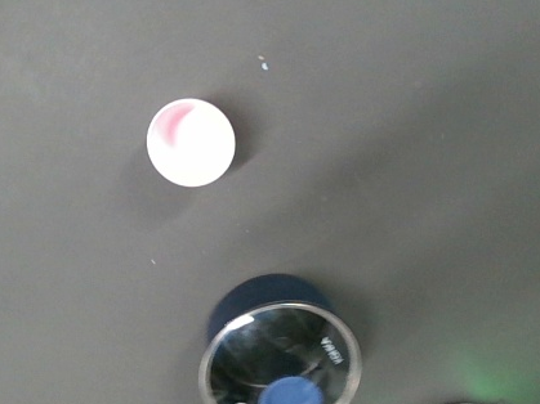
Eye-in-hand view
Where in the image can you see the cup?
column 191, row 143
Locate the dark saucepan with one point.
column 279, row 367
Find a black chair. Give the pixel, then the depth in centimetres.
I can't see the black chair here.
